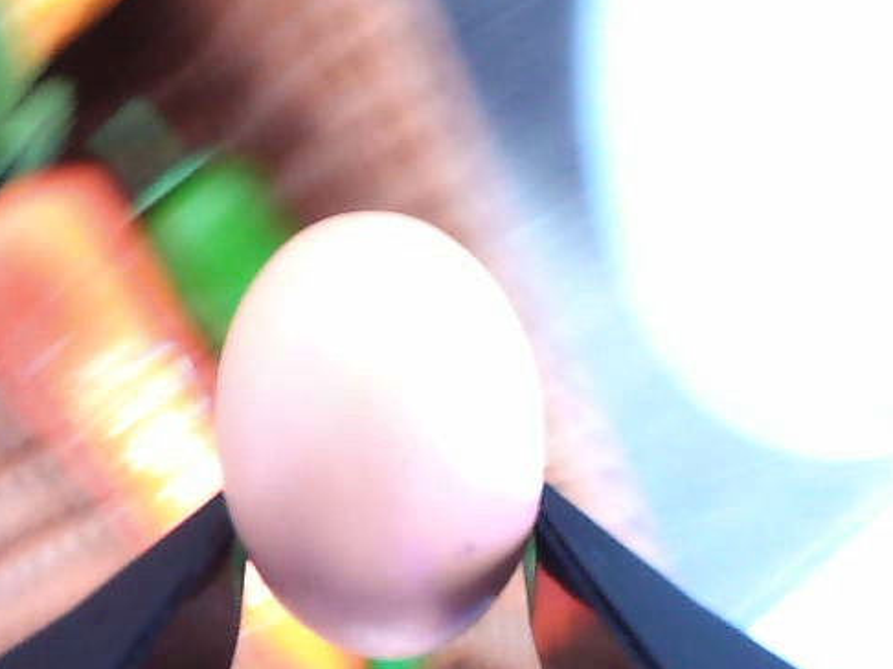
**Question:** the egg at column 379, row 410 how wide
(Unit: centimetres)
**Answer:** I'd put it at 4 cm.

